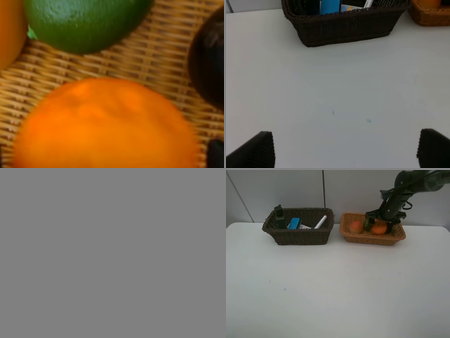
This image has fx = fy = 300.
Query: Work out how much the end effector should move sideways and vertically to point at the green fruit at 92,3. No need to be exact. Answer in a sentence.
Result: Translate 0cm to the left and 5cm up.
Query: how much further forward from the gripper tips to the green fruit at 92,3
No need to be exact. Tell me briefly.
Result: 6cm in the pointing direction.
